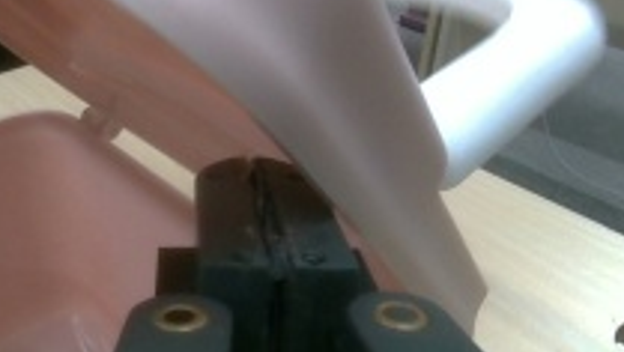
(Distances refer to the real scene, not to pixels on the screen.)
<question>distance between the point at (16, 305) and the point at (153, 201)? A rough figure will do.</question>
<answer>11 cm</answer>
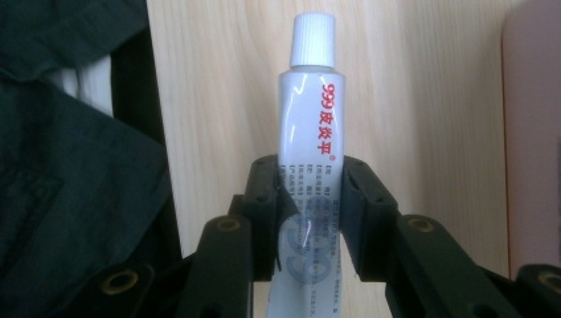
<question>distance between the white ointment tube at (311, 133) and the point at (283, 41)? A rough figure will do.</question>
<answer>8 cm</answer>
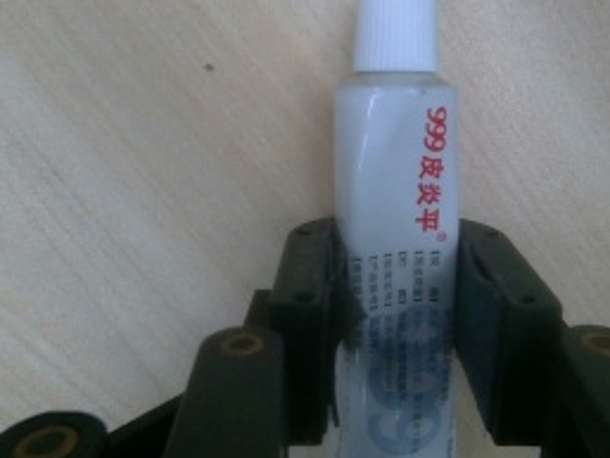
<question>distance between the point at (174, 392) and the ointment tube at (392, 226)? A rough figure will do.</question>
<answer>7 cm</answer>
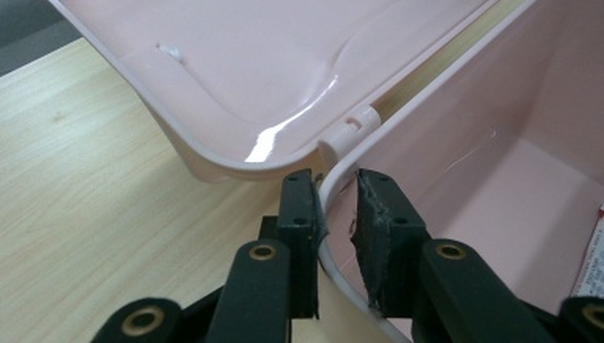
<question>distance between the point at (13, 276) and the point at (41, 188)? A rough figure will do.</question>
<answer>6 cm</answer>
